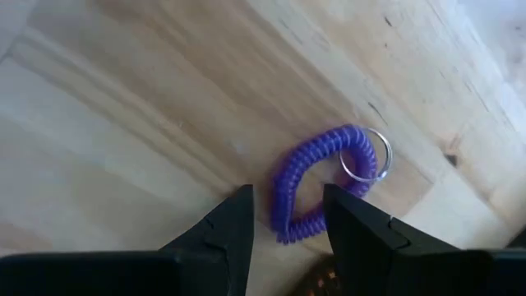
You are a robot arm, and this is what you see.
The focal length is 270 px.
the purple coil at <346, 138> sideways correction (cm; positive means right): +2
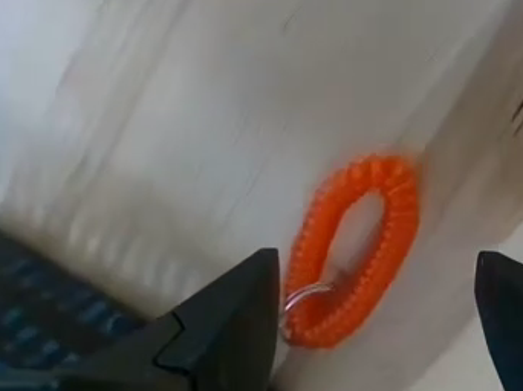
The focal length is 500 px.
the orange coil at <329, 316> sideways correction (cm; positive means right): -1
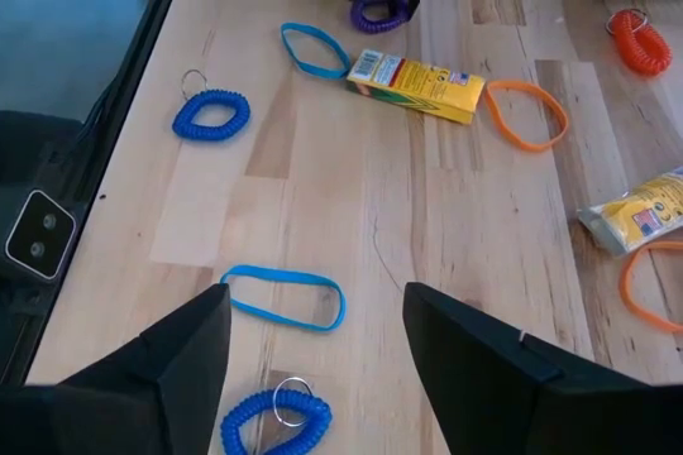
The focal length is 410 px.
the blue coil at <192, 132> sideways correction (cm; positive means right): -8
